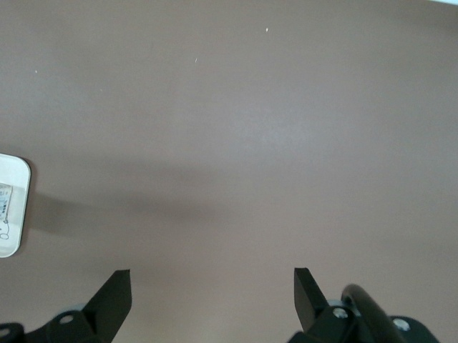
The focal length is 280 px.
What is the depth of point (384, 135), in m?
0.584
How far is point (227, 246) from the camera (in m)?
0.604
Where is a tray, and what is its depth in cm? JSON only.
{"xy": [12, 207], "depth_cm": 58.1}
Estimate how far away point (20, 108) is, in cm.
56.4
